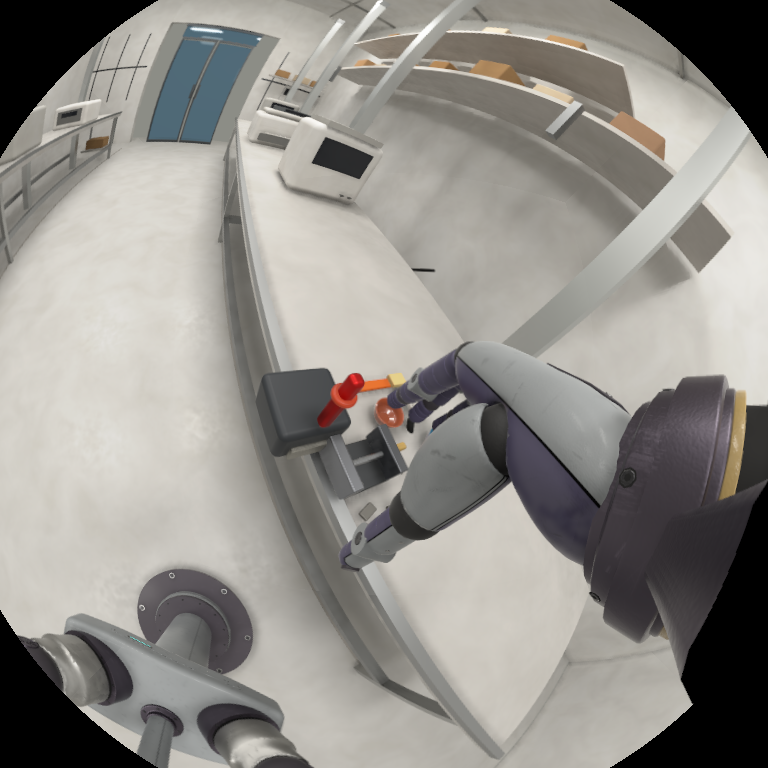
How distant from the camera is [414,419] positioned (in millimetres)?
222

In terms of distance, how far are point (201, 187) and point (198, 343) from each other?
2865 millimetres

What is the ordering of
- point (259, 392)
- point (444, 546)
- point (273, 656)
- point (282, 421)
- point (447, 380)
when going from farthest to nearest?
1. point (273, 656)
2. point (444, 546)
3. point (259, 392)
4. point (282, 421)
5. point (447, 380)

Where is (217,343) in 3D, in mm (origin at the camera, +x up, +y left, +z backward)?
(260, 1068, -1482)

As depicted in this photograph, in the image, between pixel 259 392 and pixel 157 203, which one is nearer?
pixel 259 392

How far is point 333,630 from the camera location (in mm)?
920

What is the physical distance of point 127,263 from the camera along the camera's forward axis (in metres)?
1.289

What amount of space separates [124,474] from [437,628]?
55.84 inches

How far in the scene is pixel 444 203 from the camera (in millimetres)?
2058

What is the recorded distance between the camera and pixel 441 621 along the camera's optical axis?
0.445 meters

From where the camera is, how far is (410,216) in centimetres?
237.9

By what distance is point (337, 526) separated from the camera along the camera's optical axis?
46.7cm

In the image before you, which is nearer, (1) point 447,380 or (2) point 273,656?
(1) point 447,380

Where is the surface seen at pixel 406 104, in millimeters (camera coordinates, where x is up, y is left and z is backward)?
(3534, -285, -2061)

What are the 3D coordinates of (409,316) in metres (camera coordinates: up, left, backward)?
(0.281, -0.106, -1.091)

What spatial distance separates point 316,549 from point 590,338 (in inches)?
81.08

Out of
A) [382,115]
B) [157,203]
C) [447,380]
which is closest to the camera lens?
[447,380]

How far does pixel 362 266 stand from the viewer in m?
1.137

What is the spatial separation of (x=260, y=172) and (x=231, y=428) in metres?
1.683

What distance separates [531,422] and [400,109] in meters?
4.104

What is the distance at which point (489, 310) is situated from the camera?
194.0cm

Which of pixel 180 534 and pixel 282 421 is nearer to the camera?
pixel 282 421

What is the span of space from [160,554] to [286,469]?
0.823 metres
